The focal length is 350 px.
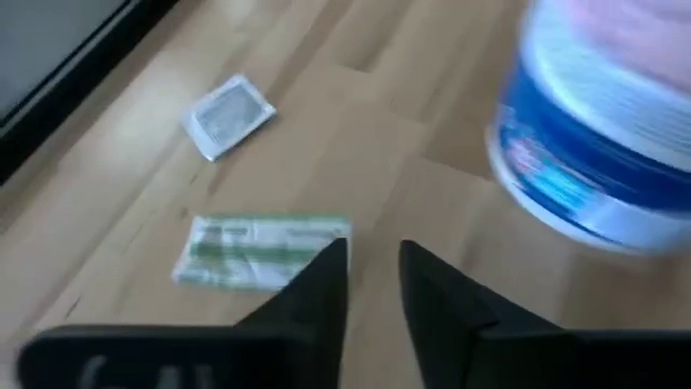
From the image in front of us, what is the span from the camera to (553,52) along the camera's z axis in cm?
13.0

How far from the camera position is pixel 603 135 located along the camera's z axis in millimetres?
119

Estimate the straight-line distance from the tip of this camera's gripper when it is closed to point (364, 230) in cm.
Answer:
7.9

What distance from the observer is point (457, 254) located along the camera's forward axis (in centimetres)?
17.5

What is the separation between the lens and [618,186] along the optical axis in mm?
127

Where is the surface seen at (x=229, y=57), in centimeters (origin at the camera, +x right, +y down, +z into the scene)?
(-8.9, -10.5, 26.1)

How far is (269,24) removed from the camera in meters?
0.272

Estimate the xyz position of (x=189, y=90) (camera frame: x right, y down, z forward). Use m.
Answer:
(-0.115, -0.078, 0.251)

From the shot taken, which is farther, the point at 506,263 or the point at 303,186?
the point at 303,186

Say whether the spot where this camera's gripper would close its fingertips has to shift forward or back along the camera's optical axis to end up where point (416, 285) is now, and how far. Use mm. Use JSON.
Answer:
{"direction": "back", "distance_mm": 21}

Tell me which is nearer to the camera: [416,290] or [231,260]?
[416,290]

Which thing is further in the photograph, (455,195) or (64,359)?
(455,195)

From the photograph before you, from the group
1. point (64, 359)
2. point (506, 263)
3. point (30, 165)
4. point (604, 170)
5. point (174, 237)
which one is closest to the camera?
point (64, 359)

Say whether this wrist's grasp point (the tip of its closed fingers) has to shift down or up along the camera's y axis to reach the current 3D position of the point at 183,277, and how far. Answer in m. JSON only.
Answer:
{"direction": "down", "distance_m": 0.024}

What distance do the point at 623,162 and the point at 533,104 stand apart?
42mm

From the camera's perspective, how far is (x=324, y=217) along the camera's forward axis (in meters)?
0.194

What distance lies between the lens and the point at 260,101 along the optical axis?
0.235 m

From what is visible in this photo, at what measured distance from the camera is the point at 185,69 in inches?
10.30

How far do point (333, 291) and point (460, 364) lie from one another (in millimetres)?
28

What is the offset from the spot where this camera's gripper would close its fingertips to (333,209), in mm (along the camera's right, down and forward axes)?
(-18, -13, 86)

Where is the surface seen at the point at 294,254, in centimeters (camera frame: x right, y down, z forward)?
(-2.9, 3.0, 18.7)

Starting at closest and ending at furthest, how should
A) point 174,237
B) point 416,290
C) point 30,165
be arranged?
point 416,290 → point 174,237 → point 30,165

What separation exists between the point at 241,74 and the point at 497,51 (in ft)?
0.580

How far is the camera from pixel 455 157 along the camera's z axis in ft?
0.652

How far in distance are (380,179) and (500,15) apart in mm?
153

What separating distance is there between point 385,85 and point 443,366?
0.190 metres

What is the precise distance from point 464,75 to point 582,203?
0.116m
